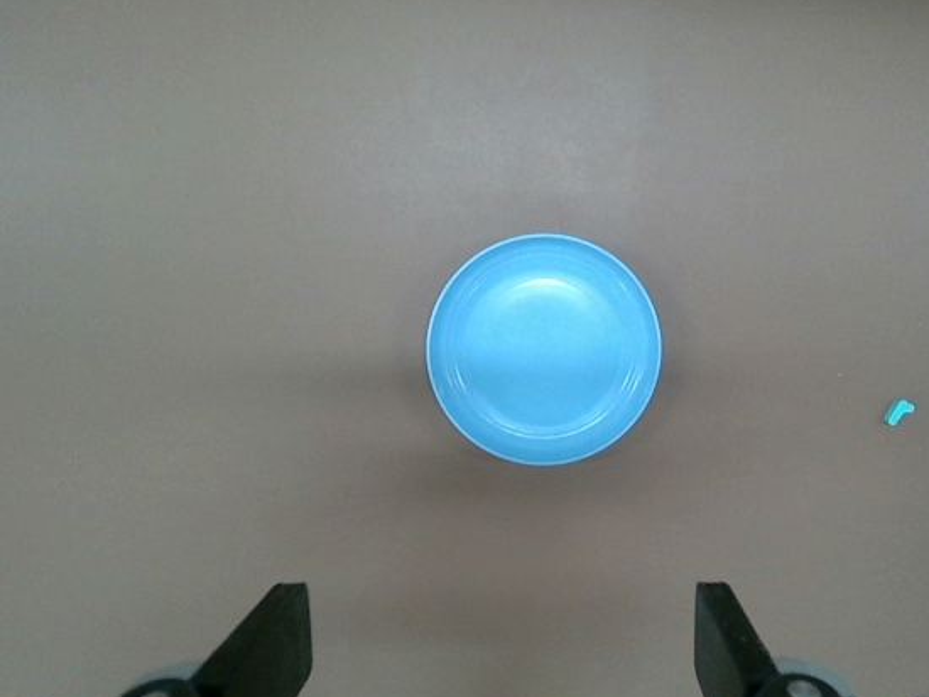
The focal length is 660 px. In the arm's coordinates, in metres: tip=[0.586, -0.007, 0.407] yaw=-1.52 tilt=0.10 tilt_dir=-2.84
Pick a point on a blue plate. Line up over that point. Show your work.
Blue plate: at (546, 329)
Going straight down, the gripper lands at: (522, 335)
Error right in the picture ≈ 0.021 m
Error up in the picture ≈ 0.005 m
Picture right, in the arm's axes = (cos(yaw), sin(yaw)) = (cos(-1.52), sin(-1.52)) = (0.051, -0.999)
Picture up, in the arm's axes = (-sin(yaw), cos(yaw)) = (0.999, 0.051)
Move = error right × picture right + error up × picture up = 0.021 × (0.051, -0.999) + 0.005 × (0.999, 0.051) = (0.006, -0.021) m
New position = tip + move = (0.586, -0.007) + (0.006, -0.021) = (0.592, -0.028) m
Length of the move = √(0.006² + (-0.021)²) = 0.022 m
Lined up before moving (within 0.02 m)? 0.022 ≥ 0.02, so no
